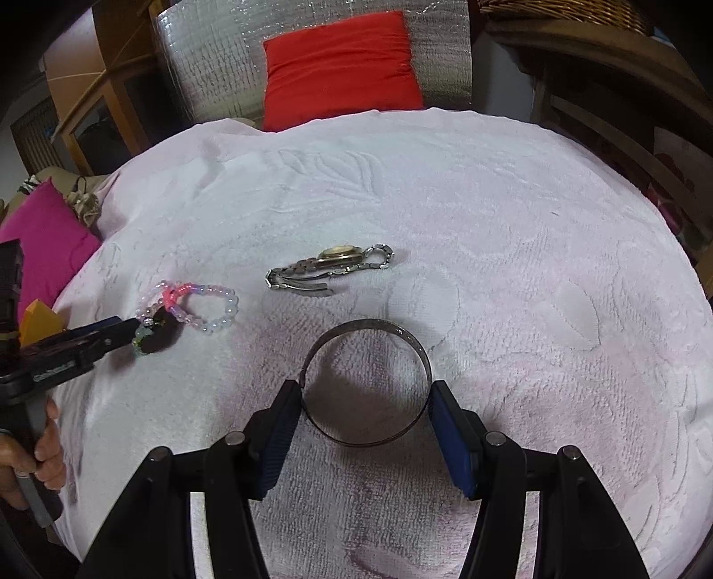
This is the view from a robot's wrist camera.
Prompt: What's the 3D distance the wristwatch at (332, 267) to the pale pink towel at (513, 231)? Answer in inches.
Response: I get 5.3 inches.

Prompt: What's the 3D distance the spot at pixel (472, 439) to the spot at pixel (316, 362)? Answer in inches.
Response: I get 3.5 inches.

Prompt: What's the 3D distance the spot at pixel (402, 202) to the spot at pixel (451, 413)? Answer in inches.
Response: I get 6.7 inches.

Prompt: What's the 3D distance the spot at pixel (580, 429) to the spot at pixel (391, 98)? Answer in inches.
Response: I get 27.1 inches.

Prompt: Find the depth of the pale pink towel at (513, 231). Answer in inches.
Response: Its depth is about 6.9 inches.

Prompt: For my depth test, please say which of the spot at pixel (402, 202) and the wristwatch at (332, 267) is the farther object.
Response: The farther one is the spot at pixel (402, 202).

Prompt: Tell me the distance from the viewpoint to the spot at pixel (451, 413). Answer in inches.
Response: Somewhere near 3.5 inches.

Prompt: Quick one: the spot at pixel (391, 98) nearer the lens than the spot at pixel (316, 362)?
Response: no

